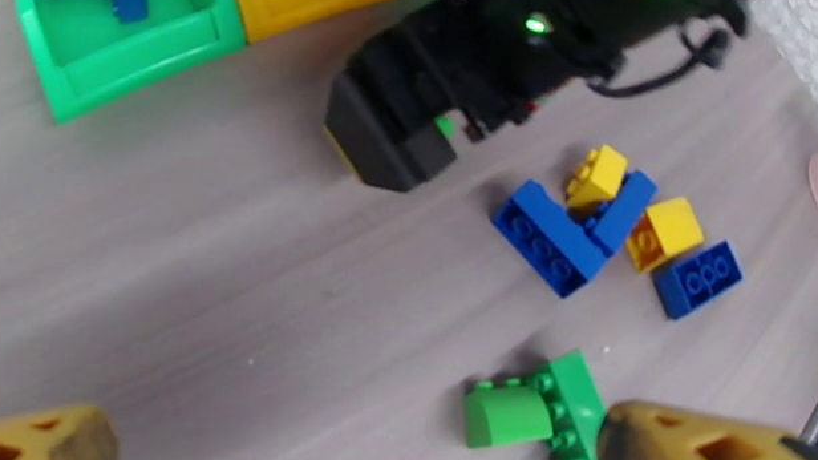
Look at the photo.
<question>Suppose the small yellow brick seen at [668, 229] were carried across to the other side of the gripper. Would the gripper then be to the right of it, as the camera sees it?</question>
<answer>yes</answer>
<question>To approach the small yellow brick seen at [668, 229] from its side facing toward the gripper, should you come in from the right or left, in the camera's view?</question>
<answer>left</answer>
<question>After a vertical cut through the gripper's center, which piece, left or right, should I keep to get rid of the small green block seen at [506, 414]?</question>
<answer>left</answer>
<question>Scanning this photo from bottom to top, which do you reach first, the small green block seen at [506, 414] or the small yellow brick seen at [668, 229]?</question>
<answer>the small green block</answer>
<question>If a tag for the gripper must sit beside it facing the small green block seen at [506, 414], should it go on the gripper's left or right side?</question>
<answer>right</answer>
